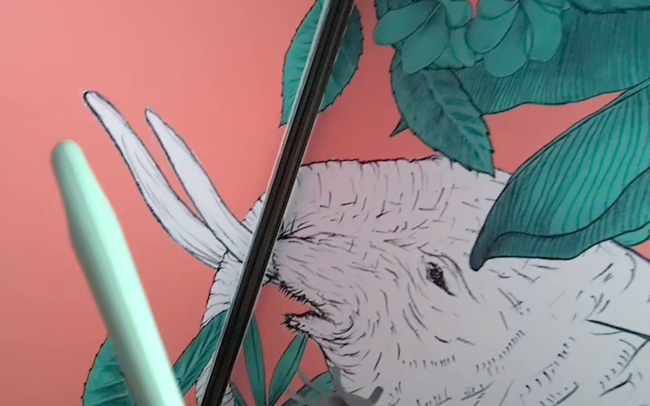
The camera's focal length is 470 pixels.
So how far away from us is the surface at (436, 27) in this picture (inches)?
33.5
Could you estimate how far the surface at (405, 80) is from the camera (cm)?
86.2
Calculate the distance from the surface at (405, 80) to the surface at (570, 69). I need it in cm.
23.7
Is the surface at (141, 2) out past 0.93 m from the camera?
no
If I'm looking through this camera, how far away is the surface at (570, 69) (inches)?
30.0
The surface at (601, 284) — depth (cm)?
71.2
